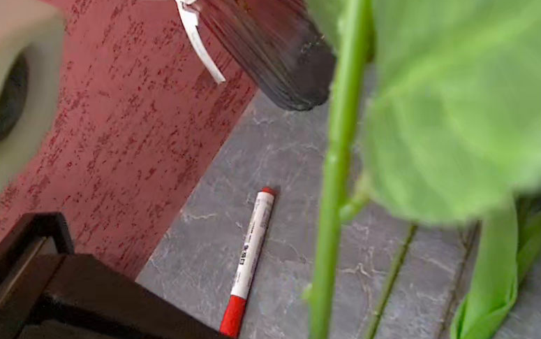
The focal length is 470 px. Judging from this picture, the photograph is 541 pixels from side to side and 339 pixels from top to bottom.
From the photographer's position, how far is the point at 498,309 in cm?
27.7

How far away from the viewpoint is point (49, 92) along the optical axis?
0.099 m

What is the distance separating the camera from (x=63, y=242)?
153mm

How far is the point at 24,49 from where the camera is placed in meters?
0.085

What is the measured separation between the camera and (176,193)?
0.670 m

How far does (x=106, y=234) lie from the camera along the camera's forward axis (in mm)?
639

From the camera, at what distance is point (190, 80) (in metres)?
0.626

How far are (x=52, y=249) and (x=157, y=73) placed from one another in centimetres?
47.7

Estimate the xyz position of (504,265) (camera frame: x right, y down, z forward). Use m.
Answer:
(0.127, 0.051, 0.282)

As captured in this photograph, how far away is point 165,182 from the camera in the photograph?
65.6 cm

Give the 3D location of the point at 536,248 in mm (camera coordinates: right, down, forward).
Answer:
(146, 43, 289)

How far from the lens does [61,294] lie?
118mm

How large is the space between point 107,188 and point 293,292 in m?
0.332

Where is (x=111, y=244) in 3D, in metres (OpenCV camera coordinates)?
(-0.233, 0.102, 0.648)
